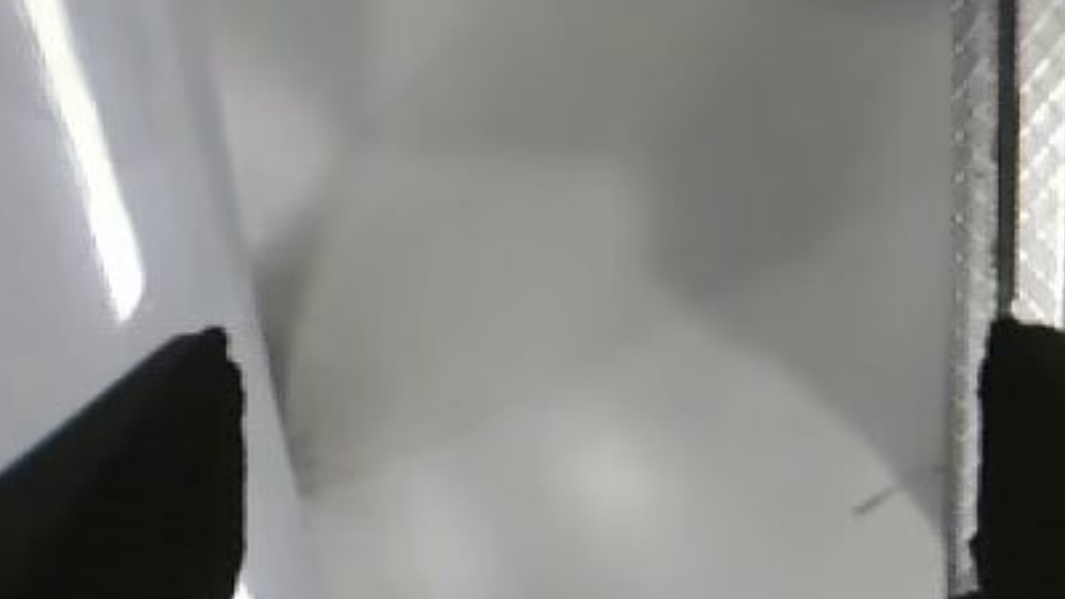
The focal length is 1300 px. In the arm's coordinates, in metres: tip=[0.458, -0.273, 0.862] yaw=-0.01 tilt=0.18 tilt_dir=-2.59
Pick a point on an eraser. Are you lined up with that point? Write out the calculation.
Eraser: pixel (611, 216)
Spot straight below the gripper: (603, 412)
Error right in the picture: about 0.001 m
Error up in the picture: about 0.020 m
Picture right, in the arm's axes = (cos(yaw), sin(yaw)) = (cos(-0.01), sin(-0.01)) = (1.000, -0.010)
Picture up, in the arm's axes = (-sin(yaw), cos(yaw)) = (0.010, 1.000)
Move = error right * picture right + error up * picture up = 0.001 * (1.000, -0.010) + 0.020 * (0.010, 1.000) = (0.001, 0.020) m
Target = tip + move = (0.458, -0.273) + (0.001, 0.020) = (0.459, -0.253) m
Length of the move = sqrt(0.001^2 + 0.020^2) = 0.02002 m
Lined up (within 0.02 m)? 0.02002 >= 0.02, so no
